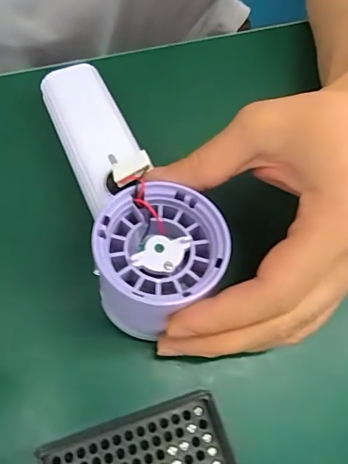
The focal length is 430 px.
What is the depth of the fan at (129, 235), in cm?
24.0
